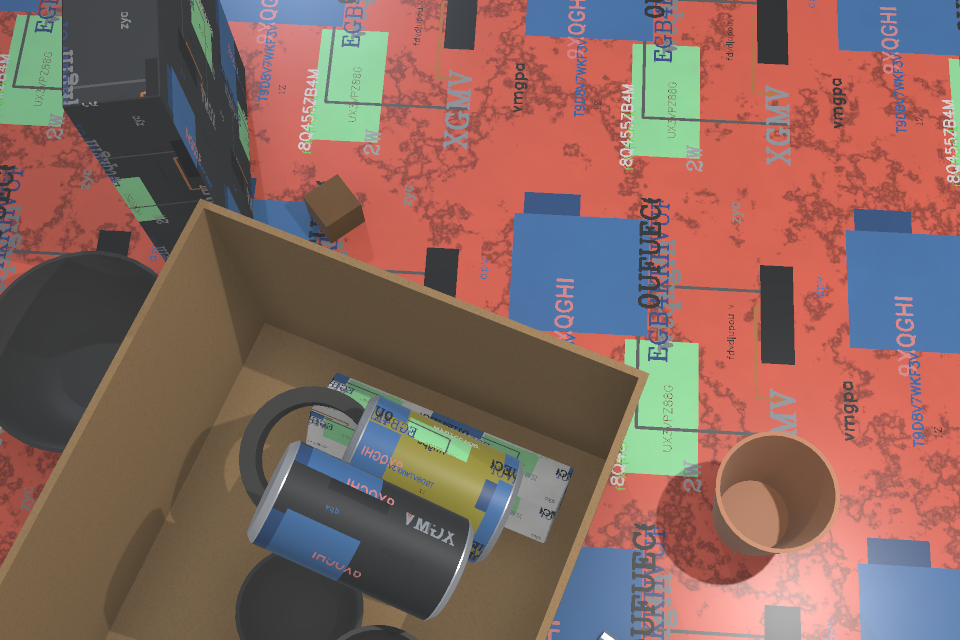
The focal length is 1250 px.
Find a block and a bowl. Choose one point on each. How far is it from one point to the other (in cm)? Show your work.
Block: at (334, 208), depth ≈ 98.5 cm
Bowl: at (294, 604), depth ≈ 90.8 cm
Difference in the image plane ≈ 29.6 cm
Depth difference = 98.5 − 90.8 = 7.7 cm
Distance = √(difference in the image plane² + depth difference²) = √(29.6² + 7.7²) = 30.6 cm
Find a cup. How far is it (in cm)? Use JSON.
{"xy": [774, 495], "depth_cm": 93.3}
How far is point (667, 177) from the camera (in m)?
1.027
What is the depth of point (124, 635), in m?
0.906
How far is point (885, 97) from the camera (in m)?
1.049
